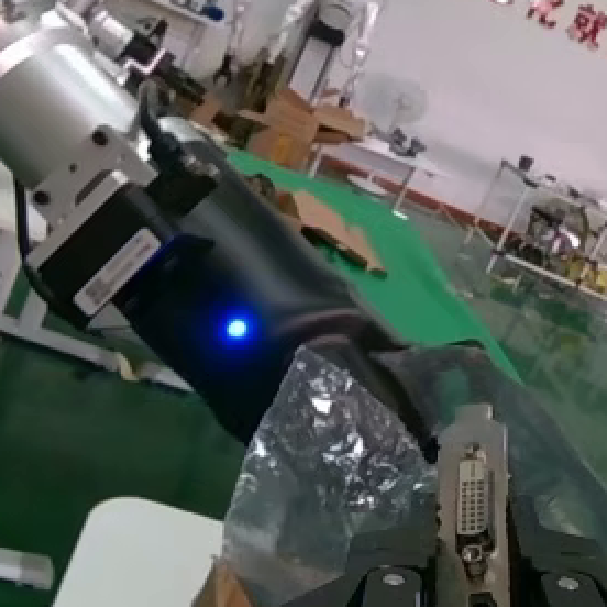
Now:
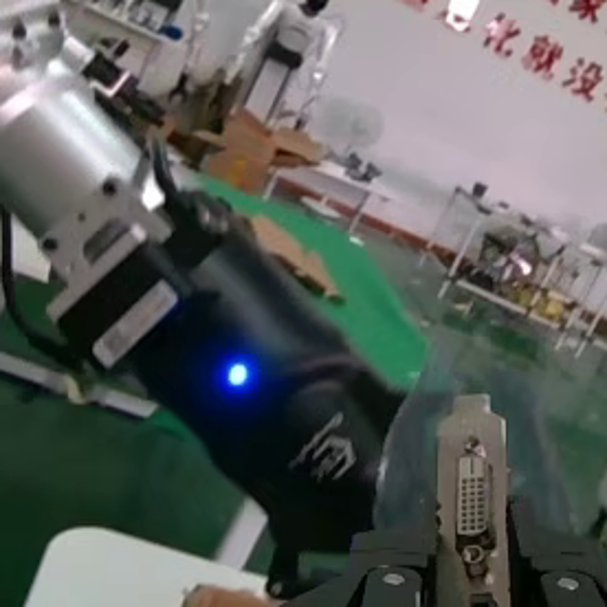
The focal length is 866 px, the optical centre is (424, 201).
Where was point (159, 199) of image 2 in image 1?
[146, 144]
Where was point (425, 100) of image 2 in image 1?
[469, 74]
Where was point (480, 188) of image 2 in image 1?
[526, 161]
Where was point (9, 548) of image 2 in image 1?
[64, 521]
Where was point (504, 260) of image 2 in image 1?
[553, 233]
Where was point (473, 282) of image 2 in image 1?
[522, 256]
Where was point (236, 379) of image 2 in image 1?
[235, 332]
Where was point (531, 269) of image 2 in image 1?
[579, 241]
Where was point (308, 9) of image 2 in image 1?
out of view
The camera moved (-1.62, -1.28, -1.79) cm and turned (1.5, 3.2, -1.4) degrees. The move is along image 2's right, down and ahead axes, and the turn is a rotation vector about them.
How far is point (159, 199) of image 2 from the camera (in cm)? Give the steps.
Match in image 1: (146, 144)
Lens distortion: small
With the camera's turn undone = (146, 144) rotated by (-1.5, -3.2, 1.4) degrees = (93, 158)
Shift in x = 93 − 159 = -66 px
Pixels from centre = 93 − 424 = -331 px
Depth = (focal length × move right − pixels from centre × move ahead) / shift = (866 × (-1.62) − (-331) × (-1.79)) / (-66) = (-1402.92 − 592.49) / (-66) = -1995.41 / (-66) = 30.2 cm
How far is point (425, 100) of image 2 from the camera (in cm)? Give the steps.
Match in image 1: (469, 74)
Lens distortion: small
With the camera's turn undone = (469, 74) rotated by (-1.5, -3.2, 1.4) degrees = (423, 98)
Shift in x = 423 − 425 = -2 px, too small to triangulate
Estimated depth ≈ 700.6 cm
